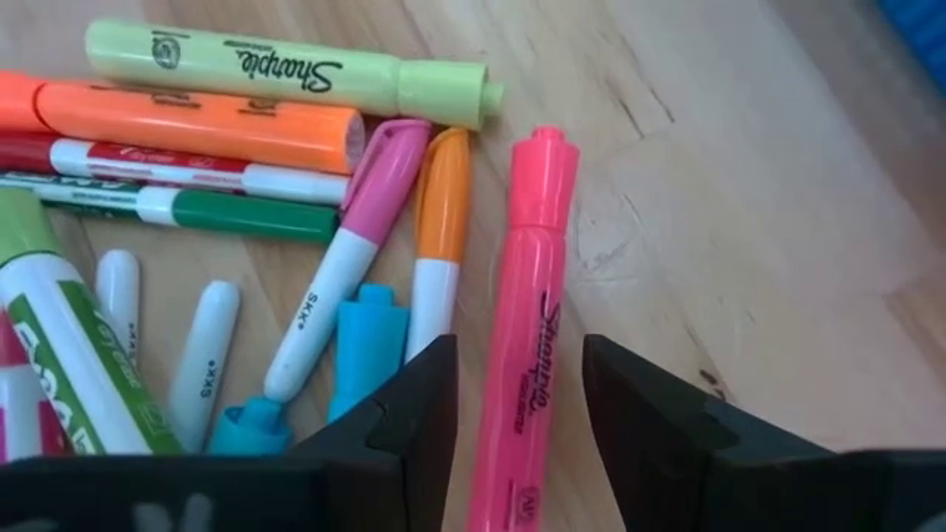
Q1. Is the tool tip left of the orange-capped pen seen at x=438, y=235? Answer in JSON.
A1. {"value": false}

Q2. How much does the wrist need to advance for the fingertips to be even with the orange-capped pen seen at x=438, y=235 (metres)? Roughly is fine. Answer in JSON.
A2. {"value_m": 0.03}

